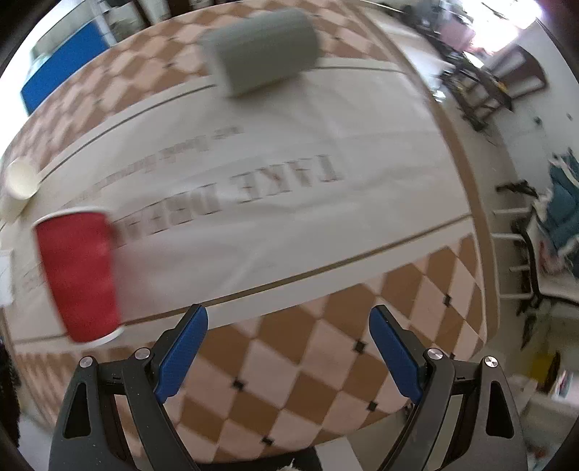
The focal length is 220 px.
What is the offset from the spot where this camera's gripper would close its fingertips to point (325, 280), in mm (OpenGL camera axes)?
(32, 7, -63)

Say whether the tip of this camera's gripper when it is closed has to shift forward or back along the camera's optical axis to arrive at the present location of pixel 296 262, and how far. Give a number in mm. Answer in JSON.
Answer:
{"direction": "forward", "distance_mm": 61}

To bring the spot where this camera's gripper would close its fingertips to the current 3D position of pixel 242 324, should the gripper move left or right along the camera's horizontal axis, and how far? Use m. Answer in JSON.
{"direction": "left", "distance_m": 0.040}

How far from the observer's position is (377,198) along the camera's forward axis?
20.2 cm

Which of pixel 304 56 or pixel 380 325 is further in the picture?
pixel 304 56

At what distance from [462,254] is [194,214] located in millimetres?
298

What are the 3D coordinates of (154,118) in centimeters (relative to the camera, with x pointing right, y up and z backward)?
(-14.8, 14.2, -18.5)

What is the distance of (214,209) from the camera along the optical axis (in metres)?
0.19

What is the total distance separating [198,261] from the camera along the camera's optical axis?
0.598 feet

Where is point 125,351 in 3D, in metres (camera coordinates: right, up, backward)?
(-0.168, -0.109, -0.167)

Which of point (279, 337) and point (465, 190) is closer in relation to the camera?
point (279, 337)

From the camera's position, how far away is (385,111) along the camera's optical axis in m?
0.21

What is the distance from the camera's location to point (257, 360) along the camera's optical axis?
181 millimetres

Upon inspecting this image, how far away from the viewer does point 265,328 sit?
7.25 inches

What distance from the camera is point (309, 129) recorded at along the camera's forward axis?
0.656 ft

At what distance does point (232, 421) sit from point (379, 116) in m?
0.37

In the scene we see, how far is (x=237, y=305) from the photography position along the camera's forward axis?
0.18m

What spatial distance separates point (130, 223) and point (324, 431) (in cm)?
29.8

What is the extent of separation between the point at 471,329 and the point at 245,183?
0.33m

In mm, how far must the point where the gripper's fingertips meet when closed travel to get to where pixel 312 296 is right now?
64

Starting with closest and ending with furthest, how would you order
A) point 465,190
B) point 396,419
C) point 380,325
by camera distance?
point 380,325 → point 396,419 → point 465,190

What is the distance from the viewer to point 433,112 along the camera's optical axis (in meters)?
0.22

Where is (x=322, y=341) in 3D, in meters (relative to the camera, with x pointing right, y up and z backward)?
(0.032, -0.086, -0.188)

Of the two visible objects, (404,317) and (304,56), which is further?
(404,317)

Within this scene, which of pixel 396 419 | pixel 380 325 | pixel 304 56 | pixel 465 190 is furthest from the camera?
pixel 465 190

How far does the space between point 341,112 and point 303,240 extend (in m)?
0.15

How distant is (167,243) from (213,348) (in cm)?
10.3
